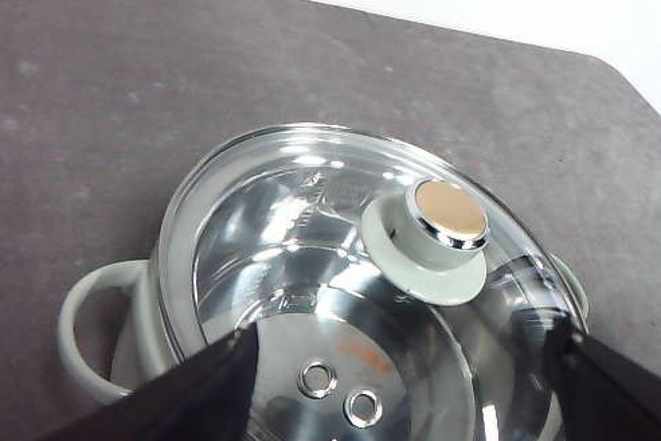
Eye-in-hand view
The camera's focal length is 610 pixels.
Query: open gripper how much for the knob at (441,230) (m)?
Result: 0.060 meters
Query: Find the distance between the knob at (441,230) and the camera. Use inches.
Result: 11.0 inches
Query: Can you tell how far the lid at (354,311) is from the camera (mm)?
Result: 411 millimeters
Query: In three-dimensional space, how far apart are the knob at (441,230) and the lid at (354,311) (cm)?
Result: 15.2 centimeters
